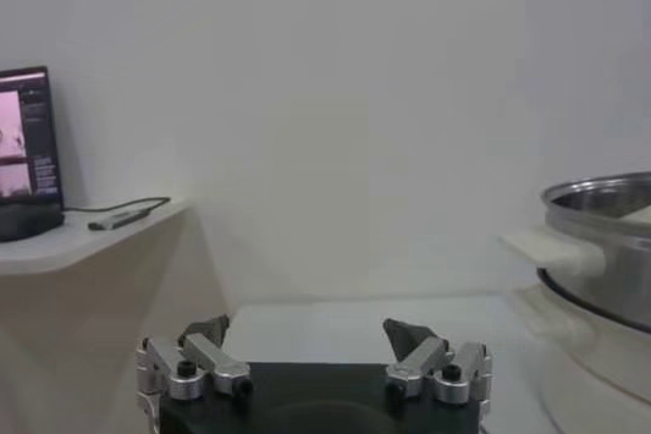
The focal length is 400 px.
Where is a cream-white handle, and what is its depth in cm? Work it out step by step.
Position in the image: (557, 252)
Opposite edges: (506, 234), (604, 268)
Apparent span = √((604 - 506)² + (268 - 234)²) = 104 px
Physical span ≈ 8.1 cm
Distance = focal length × physical span / apparent span = 400 × 8.1 / 104 = 31.2 cm
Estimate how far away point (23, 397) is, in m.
0.908
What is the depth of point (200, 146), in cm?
71.3
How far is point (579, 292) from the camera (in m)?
0.318
